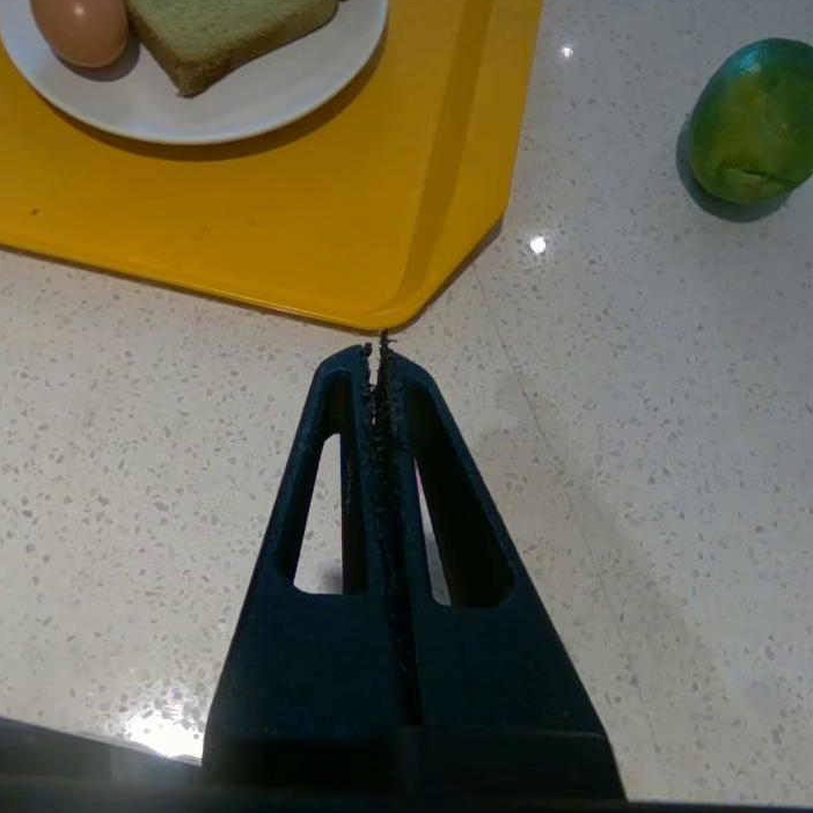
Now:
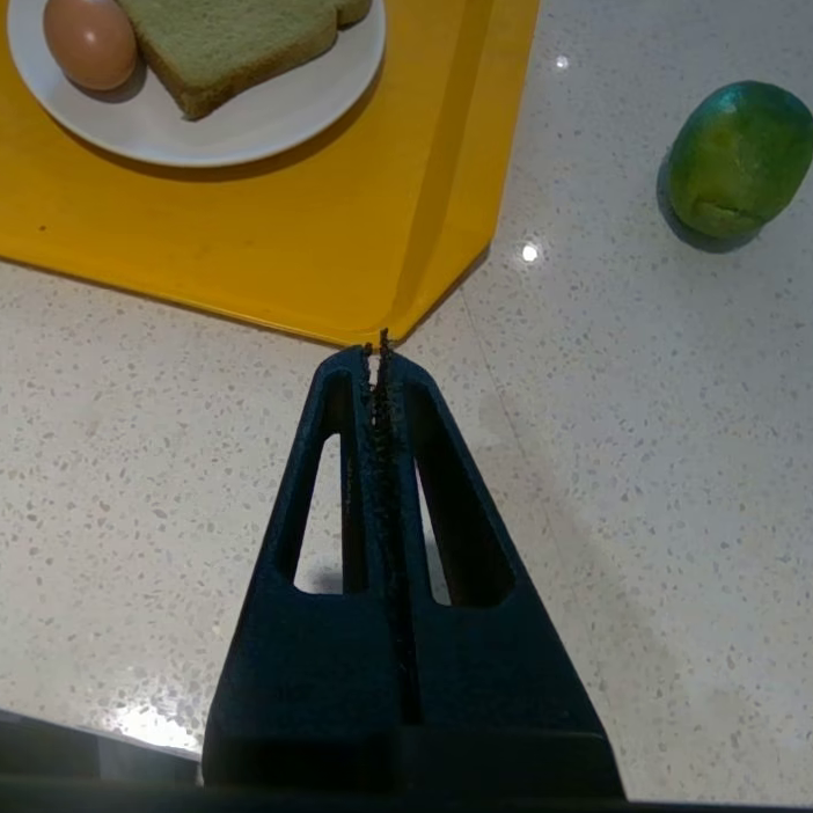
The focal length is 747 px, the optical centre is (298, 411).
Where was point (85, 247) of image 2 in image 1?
[78, 231]
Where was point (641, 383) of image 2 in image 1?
[665, 360]
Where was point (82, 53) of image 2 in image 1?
[71, 28]
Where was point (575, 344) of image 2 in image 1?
[594, 321]
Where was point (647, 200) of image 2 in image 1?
[667, 170]
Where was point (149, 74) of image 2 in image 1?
[142, 50]
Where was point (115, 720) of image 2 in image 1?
[117, 725]
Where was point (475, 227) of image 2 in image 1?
[487, 199]
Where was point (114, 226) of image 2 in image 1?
[108, 208]
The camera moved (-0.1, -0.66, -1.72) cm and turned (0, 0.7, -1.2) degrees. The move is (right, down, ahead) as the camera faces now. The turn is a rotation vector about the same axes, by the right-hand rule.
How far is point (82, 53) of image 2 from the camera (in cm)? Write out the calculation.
Match in image 1: (71, 28)
Lens distortion: small
Corrected for the turn = (71, 28) rotated by (0, -0.7, 1.2) degrees = (69, 22)
Disparity in y = 22 - 53 = -31 px
Pixels from centre = 22 - 411 = -389 px
Depth = (focal length * move down - pixels from centre * move ahead) / disparity = (747 * (-0.66) - (-389) * (-1.72)) / (-31) = (-493.02 - 669.08) / (-31) = -1162.1 / (-31) = 37.5 cm
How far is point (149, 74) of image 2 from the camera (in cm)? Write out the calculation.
Match in image 1: (142, 50)
Lens distortion: small
Corrected for the turn = (142, 50) rotated by (0, -0.7, 1.2) degrees = (140, 46)
Disparity in y = 46 - 74 = -28 px
Pixels from centre = 46 - 411 = -365 px
Depth = (focal length * move down - pixels from centre * move ahead) / disparity = (747 * (-0.66) - (-365) * (-1.72)) / (-28) = (-493.02 - 627.8) / (-28) = -1120.82 / (-28) = 40.0 cm
